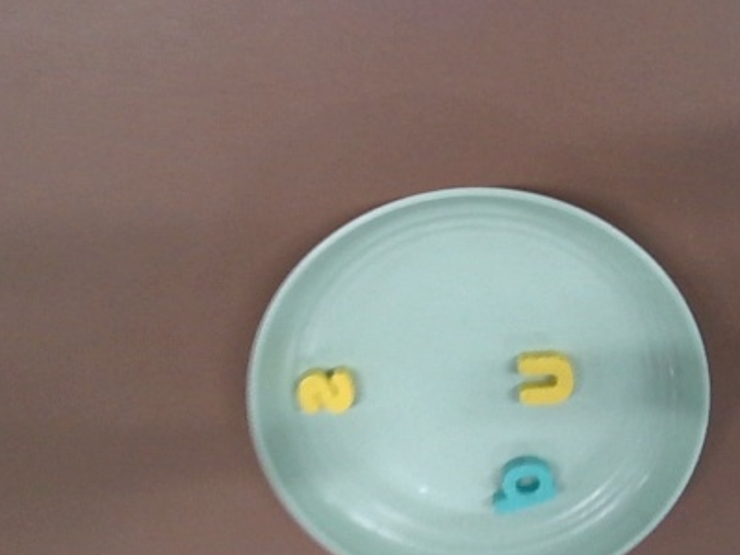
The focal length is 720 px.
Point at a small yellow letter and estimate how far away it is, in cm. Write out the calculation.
Location: (323, 390)
Edge pixels: (295, 390), (355, 390)
Size in pixels = 355 − 295 = 60 px
Physical size ≈ 2.7 cm
Distance from the camera = focal length × physical size ÷ size in pixels = 720 × 2.7 ÷ 60 = 32.4 cm
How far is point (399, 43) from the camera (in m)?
0.278
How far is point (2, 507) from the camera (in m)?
0.372
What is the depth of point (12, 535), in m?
0.378
